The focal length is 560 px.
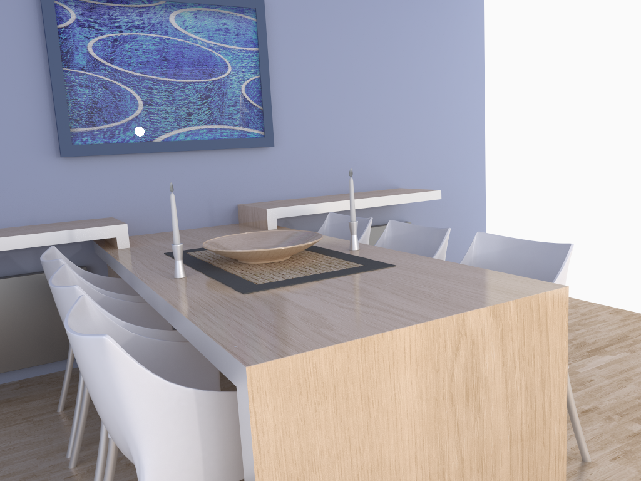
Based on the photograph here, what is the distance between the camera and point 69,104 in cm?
296

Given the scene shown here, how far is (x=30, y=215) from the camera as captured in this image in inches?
118

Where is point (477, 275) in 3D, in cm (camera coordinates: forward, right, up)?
(180, 51, -11)

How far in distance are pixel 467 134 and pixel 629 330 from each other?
1.92 m

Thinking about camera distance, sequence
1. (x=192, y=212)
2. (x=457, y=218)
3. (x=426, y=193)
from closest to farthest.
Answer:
(x=192, y=212), (x=426, y=193), (x=457, y=218)

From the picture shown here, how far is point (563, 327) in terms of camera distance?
162 cm

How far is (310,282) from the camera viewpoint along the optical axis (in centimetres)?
184

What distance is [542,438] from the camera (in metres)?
1.63

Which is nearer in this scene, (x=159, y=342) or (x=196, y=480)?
(x=196, y=480)

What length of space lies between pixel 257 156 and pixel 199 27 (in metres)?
0.83

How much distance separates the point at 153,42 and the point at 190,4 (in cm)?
32

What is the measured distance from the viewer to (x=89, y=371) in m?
1.25

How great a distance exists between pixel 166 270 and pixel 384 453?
1.21 meters

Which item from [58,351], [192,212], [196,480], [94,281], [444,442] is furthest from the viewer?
[192,212]

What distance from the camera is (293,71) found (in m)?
3.65

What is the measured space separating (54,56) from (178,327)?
2023 millimetres

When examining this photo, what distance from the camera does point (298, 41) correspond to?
3.64m

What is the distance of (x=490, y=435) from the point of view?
1517 mm

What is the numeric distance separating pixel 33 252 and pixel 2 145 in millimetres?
583

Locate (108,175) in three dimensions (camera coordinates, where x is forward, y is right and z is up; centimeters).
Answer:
(316, -121, 37)

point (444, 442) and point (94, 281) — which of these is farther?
point (94, 281)

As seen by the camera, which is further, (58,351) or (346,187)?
(346,187)

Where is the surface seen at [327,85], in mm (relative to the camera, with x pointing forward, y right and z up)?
(3781, 45, 1055)
